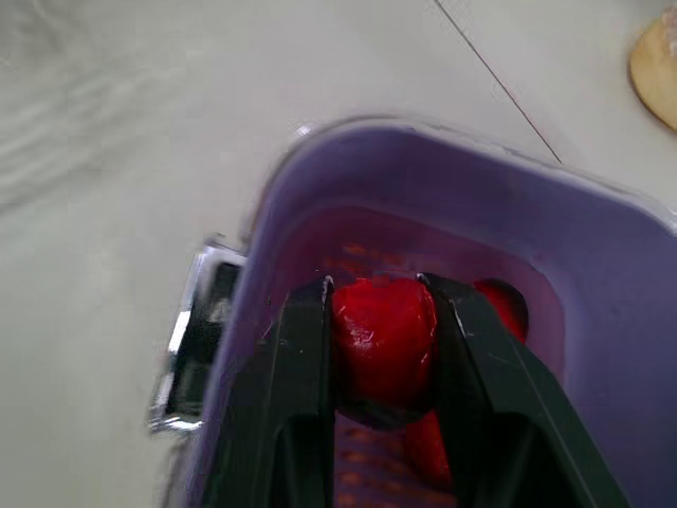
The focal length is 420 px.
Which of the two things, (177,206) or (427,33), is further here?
(427,33)

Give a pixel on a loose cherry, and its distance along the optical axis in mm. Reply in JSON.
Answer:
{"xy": [383, 339], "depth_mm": 72}

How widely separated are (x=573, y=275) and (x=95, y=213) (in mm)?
192

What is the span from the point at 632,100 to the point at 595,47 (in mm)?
37

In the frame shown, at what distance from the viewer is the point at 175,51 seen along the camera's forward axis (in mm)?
189

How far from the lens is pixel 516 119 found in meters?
0.217

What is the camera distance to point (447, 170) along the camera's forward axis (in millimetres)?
129

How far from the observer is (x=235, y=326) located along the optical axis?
0.098m

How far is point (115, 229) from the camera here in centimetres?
16.9

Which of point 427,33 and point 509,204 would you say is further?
point 427,33

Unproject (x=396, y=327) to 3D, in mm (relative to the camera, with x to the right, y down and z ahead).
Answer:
(10, 13, 73)

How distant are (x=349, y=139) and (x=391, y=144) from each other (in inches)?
0.55

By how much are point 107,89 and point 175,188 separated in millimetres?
55

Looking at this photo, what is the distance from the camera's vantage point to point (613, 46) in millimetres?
240

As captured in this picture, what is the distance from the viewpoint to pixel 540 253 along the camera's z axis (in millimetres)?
161

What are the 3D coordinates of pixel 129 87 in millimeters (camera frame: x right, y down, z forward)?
(-94, -75, 182)

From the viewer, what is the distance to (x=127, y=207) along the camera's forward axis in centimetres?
17.1

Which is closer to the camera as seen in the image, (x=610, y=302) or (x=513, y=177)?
(x=513, y=177)
